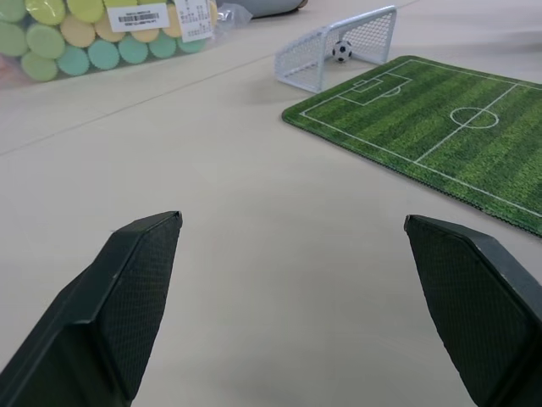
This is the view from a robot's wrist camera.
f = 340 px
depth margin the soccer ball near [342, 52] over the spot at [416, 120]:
5 in
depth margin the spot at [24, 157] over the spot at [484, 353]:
8 in
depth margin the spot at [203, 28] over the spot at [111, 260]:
15 in
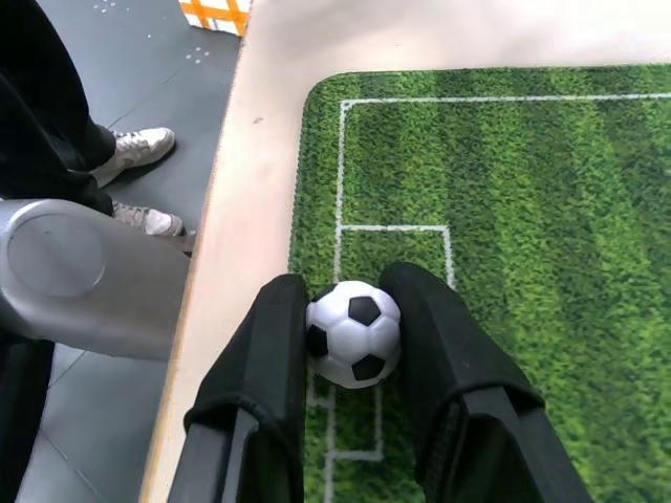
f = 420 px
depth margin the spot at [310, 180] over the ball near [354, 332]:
2 in
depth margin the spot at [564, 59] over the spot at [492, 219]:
1 in
